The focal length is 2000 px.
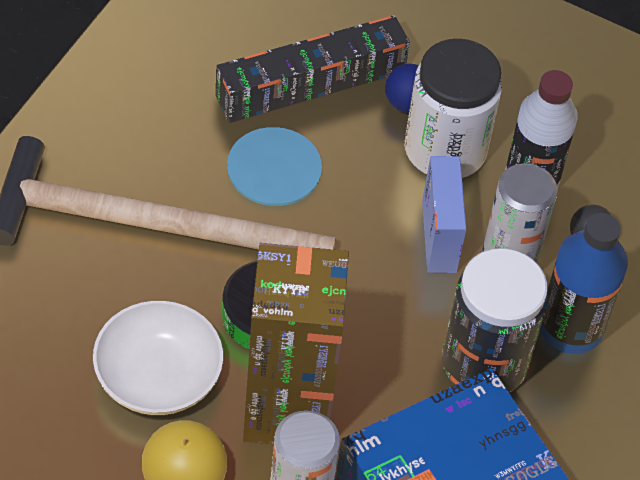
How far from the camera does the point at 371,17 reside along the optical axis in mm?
2050

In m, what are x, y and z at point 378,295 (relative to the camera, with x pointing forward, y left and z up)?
(1.861, -0.054, -0.052)

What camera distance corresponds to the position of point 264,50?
6.617 feet

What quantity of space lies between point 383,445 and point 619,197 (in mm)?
404

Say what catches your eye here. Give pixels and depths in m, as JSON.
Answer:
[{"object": "box", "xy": [310, 68], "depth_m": 1.945}]

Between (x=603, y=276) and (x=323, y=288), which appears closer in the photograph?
(x=323, y=288)

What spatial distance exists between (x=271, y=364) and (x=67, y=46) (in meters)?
1.491

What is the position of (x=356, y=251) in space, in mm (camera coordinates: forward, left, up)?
(1887, -34, -11)

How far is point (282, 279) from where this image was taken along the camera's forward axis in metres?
1.615

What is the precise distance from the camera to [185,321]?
180.9cm

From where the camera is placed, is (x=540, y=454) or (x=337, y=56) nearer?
(x=540, y=454)

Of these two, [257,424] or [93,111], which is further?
[93,111]

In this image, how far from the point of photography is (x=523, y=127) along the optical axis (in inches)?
73.18

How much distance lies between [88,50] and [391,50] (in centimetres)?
30.4

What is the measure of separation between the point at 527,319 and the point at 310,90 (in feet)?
1.279

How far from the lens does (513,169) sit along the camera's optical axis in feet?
5.859

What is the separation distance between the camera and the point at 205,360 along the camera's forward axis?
1797 millimetres

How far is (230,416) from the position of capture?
1779 mm
